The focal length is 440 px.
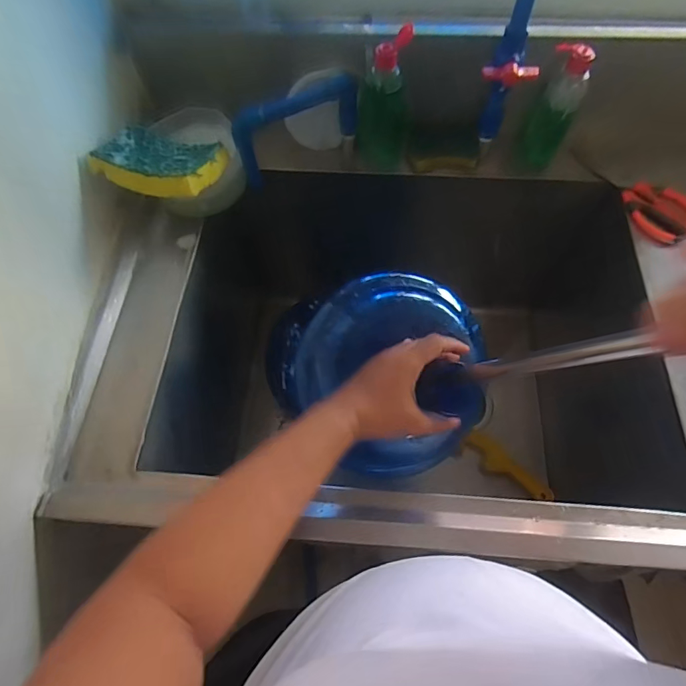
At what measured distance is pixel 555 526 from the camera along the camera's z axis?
1.437 feet

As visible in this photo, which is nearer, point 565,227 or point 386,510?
point 386,510

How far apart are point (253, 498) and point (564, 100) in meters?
0.61

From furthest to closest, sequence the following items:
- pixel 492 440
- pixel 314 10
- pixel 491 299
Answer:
pixel 491 299 > pixel 492 440 > pixel 314 10

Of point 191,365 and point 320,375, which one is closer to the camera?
point 320,375

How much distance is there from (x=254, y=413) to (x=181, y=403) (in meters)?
0.36

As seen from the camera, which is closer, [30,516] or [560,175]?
[30,516]

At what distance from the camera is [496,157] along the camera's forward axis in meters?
0.69

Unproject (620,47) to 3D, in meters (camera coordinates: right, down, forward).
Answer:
(0.370, -0.394, 0.589)

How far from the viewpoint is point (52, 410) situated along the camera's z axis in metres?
0.48

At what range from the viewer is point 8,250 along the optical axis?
16.83 inches

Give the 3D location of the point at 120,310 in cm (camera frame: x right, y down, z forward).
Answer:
(-29.0, -4.2, 57.5)

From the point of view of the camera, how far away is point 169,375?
1.810ft

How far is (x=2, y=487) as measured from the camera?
415mm

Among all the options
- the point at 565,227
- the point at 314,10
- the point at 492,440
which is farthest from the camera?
the point at 492,440

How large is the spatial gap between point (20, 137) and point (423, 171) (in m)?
0.51

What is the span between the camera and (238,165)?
63.0 centimetres

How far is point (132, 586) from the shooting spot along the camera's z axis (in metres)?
0.26

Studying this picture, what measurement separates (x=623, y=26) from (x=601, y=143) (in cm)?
14.5

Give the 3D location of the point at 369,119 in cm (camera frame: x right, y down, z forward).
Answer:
(3.9, -32.3, 63.8)

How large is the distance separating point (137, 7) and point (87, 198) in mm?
294

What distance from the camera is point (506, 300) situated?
95.7 cm

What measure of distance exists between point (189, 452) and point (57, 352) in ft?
0.73
